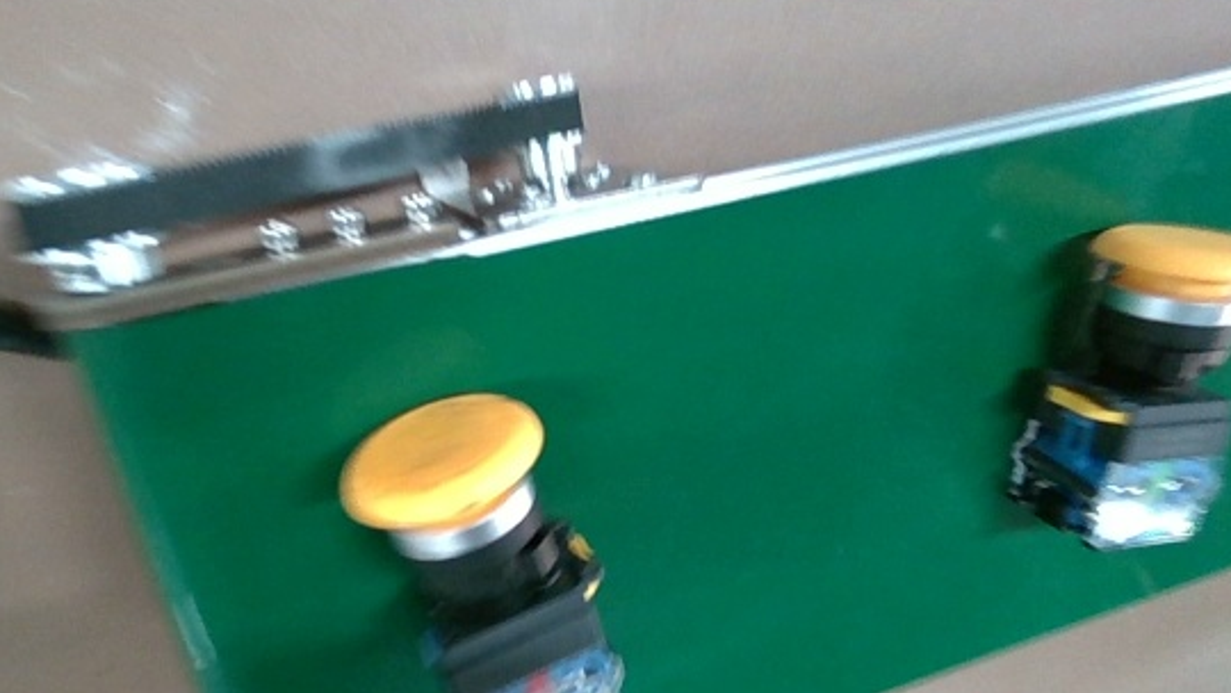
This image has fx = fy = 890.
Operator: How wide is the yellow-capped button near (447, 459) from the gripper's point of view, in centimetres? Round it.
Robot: Something like 3 centimetres.
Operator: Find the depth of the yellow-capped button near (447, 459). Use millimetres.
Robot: That's 181 millimetres.
